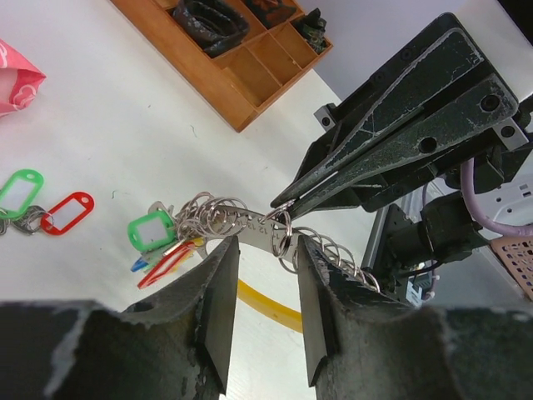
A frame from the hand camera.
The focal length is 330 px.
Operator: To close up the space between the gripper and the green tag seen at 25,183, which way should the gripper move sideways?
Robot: left
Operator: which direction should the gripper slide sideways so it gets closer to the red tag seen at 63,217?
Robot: left
